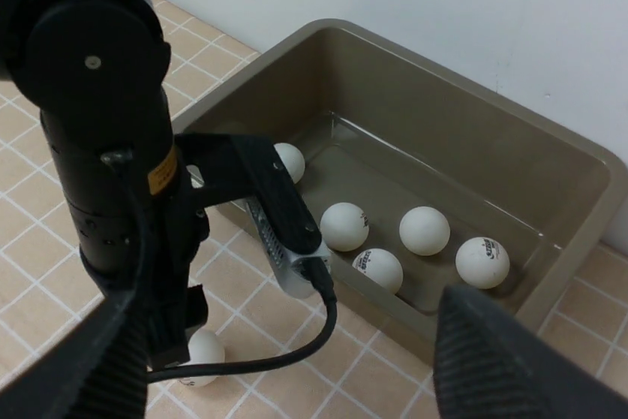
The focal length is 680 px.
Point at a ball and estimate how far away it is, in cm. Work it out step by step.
Pixel: (481, 256)
Edges: (455, 263), (509, 263)
Span in the image = 509 - 455 = 54 px
True span ≈ 4.0 cm
Distance from the camera = focal length · true span / span in the image = 680 · 4.0 / 54 = 50.4 cm
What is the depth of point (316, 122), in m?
0.668
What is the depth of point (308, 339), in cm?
51.6
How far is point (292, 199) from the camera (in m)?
0.358
